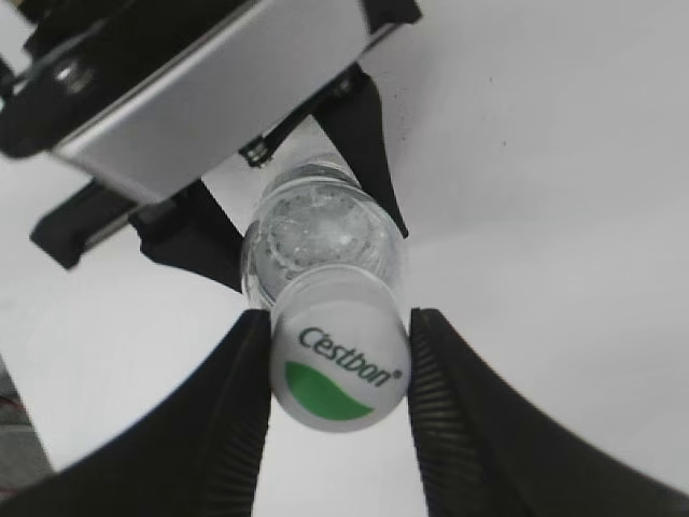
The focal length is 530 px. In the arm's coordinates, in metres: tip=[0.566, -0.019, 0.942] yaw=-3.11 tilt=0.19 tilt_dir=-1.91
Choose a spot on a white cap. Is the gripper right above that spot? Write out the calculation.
White cap: pixel (339, 365)
Going straight down, the gripper lands at: (342, 349)
Error right in the image ≈ -0.002 m
Error up in the image ≈ 0.002 m
Image right, in the arm's axes = (cos(yaw), sin(yaw)) = (cos(-3.11), sin(-3.11)) = (-1.000, -0.032)
Image up, in the arm's axes = (-sin(yaw), cos(yaw)) = (0.032, -1.000)
Move = error right × image right + error up × image up = -0.002 × (-1.000, -0.032) + 0.002 × (0.032, -1.000) = (0.002, -0.002) m
Goal = tip + move = (0.566, -0.019) + (0.002, -0.002) = (0.568, -0.021) m
Length of the move = √(0.002² + (-0.002)²) = 0.003 m
Lined up (within 0.02 m)? 0.003 < 0.02, so yes
